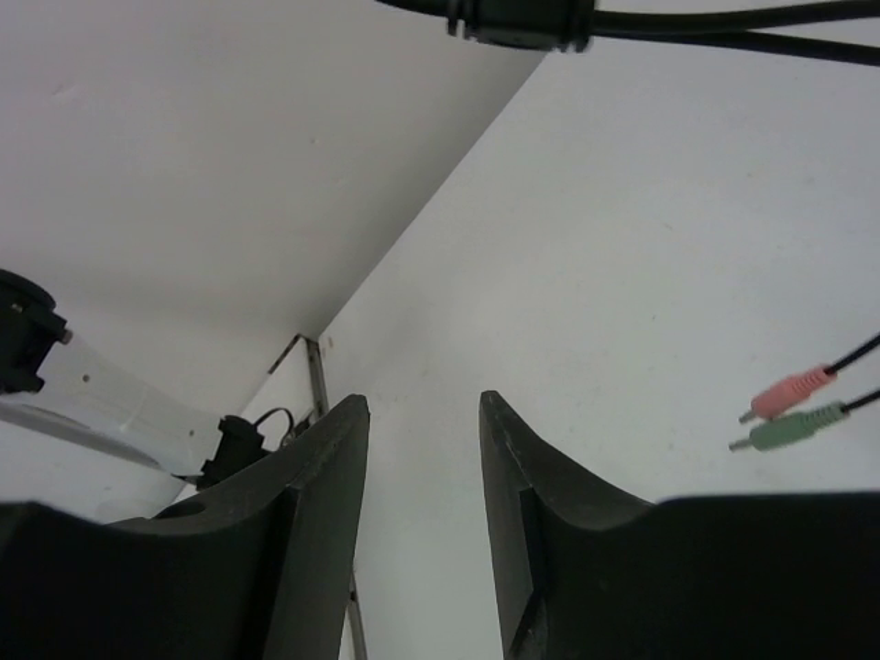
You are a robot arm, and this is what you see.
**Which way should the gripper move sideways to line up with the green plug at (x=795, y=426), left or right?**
right

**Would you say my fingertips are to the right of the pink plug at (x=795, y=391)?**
No.

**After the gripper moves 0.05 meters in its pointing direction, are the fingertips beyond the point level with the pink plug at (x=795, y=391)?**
No.

